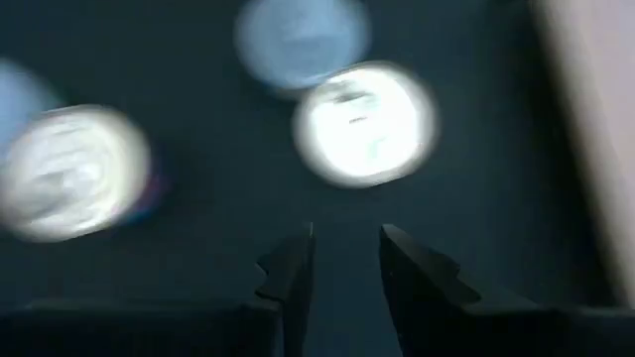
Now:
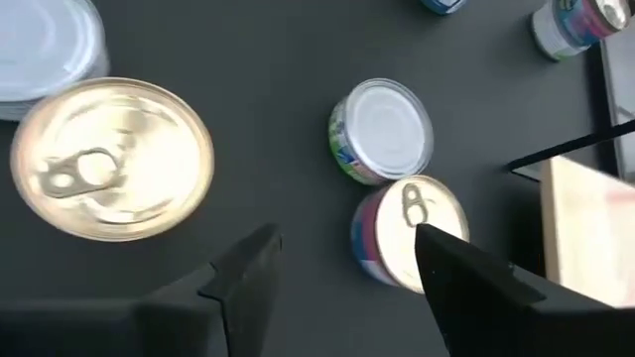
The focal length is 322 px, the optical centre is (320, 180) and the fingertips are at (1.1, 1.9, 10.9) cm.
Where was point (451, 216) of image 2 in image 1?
[401, 93]
